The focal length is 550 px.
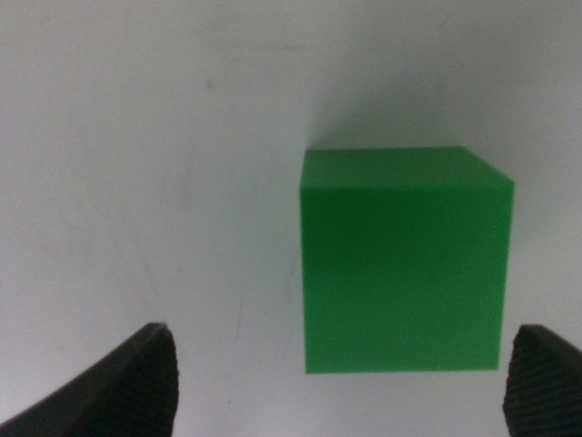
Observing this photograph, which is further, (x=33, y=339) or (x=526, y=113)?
(x=33, y=339)

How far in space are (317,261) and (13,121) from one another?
10.2 centimetres

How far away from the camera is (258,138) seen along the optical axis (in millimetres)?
167

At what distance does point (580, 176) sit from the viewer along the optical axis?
166mm

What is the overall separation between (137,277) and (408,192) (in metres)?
0.100

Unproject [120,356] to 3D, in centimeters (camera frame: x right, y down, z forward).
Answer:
(-3.1, 2.5, 10.0)

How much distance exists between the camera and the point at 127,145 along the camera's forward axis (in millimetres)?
168

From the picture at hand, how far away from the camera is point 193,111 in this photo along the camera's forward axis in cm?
16.5

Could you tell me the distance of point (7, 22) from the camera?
0.515 feet

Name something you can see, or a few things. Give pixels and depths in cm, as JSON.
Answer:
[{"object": "green cube", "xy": [403, 260], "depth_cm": 13.0}]

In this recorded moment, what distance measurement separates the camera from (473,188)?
0.125 m

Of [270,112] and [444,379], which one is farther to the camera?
[444,379]

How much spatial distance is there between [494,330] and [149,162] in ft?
0.361

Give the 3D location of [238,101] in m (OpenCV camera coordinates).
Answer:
(-0.016, -0.035, 0.164)

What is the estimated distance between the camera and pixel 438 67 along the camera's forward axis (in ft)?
0.521

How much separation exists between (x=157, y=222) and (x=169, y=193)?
0.011m

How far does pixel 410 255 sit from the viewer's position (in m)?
0.130

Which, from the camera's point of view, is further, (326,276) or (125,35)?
(125,35)
